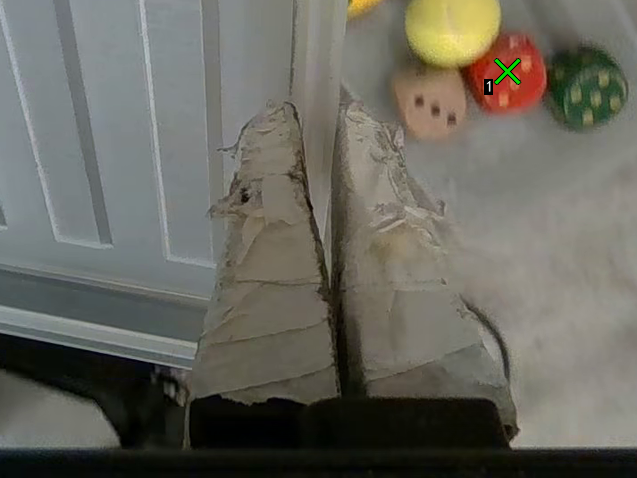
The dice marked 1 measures 5.5 centimetres across.
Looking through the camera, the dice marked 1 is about 40.9 centimetres away.
